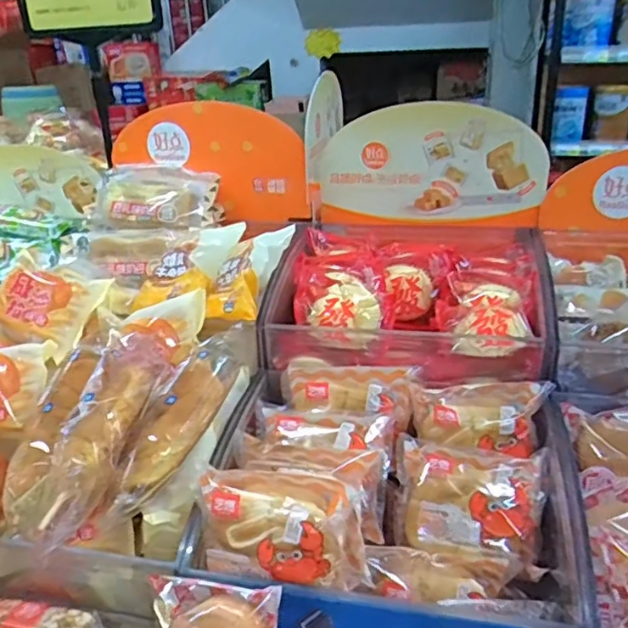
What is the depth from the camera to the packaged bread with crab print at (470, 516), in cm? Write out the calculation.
Opposite edges: (488, 452), (489, 596)
Real size parallel to the image plane ≈ 13.4 cm
Size in the image = √((489 − 488)² + (596 − 452)²) = 144 px
Focal length ≈ 600 px
Depth = focal length × real size / size in the image = 600 × 13.4 / 144 = 55.8 cm
